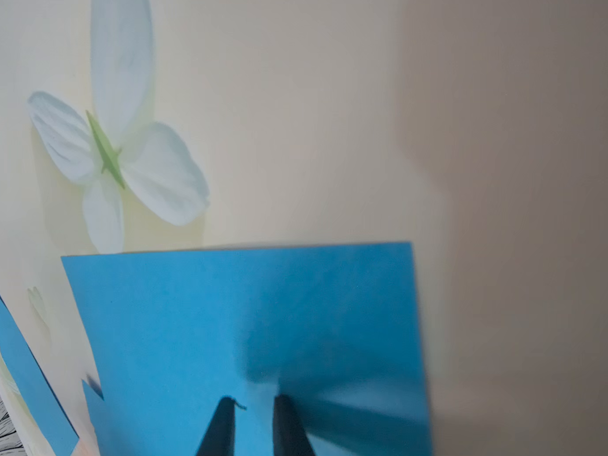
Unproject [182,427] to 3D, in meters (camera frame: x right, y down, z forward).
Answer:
(-0.061, 0.093, 0.137)

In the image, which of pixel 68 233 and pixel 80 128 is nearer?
pixel 80 128

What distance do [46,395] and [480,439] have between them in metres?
0.410

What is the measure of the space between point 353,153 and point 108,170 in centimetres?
10.1

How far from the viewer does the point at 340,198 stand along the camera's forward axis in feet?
0.223

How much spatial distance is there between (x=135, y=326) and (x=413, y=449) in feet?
0.403

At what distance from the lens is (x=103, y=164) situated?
111 mm

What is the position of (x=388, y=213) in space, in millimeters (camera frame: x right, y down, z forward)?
(16, -3, 64)

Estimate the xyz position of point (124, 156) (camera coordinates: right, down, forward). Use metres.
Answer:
(-0.068, -0.025, 0.102)

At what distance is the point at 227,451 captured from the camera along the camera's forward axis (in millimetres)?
69

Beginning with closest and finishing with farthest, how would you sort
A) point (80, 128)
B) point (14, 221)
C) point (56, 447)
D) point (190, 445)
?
point (80, 128), point (190, 445), point (14, 221), point (56, 447)

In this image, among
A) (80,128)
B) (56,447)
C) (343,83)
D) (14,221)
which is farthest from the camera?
(56,447)

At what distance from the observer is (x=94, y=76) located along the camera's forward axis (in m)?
0.098

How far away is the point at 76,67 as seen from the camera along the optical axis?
0.102m

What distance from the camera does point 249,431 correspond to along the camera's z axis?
0.109 meters

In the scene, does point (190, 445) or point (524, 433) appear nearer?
point (524, 433)

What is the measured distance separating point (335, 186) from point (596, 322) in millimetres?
46

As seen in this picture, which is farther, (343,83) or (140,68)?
(140,68)

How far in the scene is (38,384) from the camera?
11.31 inches

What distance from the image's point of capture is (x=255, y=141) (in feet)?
0.243

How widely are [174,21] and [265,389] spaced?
107 mm

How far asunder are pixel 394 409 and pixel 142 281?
0.104 meters

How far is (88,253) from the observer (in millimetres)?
139
